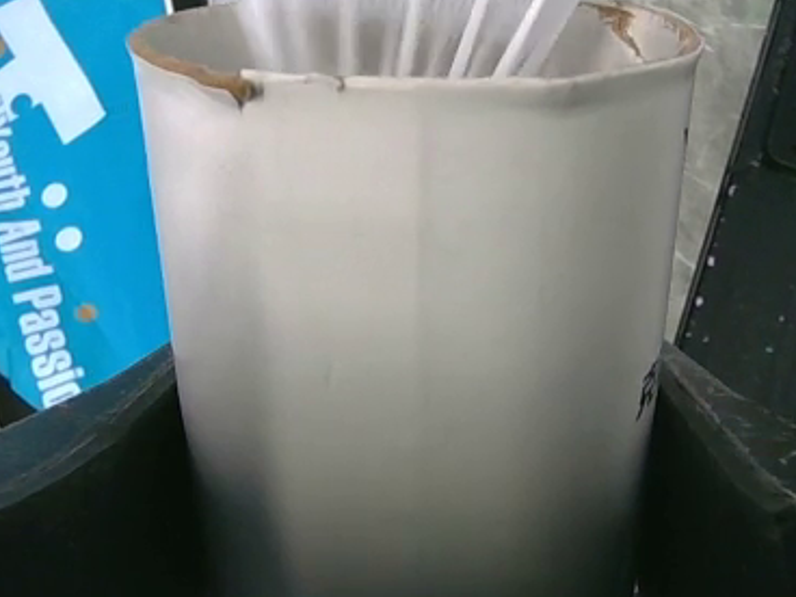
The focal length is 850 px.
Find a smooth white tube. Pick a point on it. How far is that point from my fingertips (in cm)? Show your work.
Where the fingertips would meet: pixel (434, 337), depth ~ 14.9 cm
Smooth white tube: pixel (416, 269), depth ~ 7.6 cm
Forward = object depth - fingertip depth = 7.6 - 14.9 = -7.3 cm
Right of the fingertips ~ 0.1 cm
Down from the fingertips ~ -1.5 cm
Total distance = sqrt(forward**2 + right**2 + down**2) = sqrt((-7.3)**2 + 0.1**2 + (-1.5)**2) = 7.5 cm
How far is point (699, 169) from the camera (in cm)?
41.1
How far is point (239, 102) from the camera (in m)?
0.074
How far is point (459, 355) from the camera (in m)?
0.080
